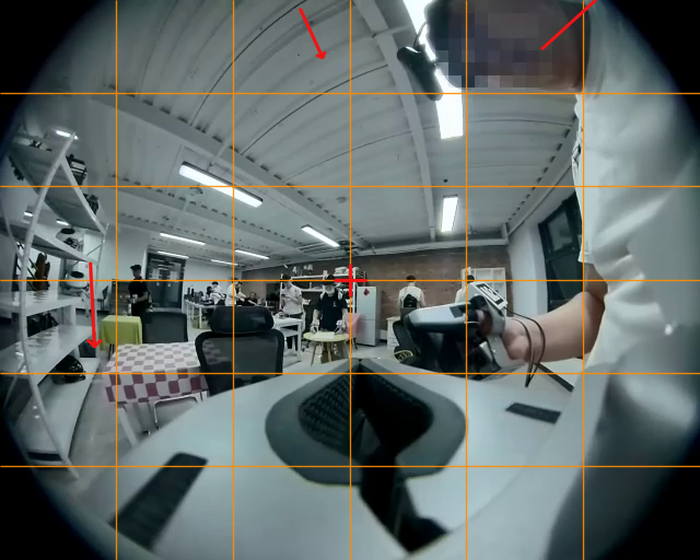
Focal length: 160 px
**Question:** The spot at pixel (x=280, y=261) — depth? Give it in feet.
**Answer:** 17.1 feet

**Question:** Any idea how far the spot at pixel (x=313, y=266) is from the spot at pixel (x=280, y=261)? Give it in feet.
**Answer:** 3.7 feet

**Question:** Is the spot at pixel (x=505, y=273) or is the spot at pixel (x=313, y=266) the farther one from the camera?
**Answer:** the spot at pixel (x=313, y=266)

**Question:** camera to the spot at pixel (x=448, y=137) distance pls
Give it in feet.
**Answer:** 3.3 feet

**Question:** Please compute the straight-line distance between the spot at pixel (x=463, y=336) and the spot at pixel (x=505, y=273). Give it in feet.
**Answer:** 14.6 feet

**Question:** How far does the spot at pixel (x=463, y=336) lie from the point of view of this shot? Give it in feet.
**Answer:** 0.7 feet

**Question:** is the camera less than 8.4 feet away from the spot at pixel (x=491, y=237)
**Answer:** no

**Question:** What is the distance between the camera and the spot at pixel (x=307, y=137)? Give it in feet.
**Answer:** 4.8 feet

